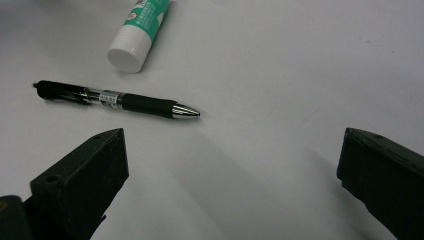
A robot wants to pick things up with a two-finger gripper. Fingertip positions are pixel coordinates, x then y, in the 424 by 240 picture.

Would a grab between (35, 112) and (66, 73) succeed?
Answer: No

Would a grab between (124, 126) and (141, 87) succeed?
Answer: Yes

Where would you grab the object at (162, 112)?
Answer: [[99, 121], [120, 83]]

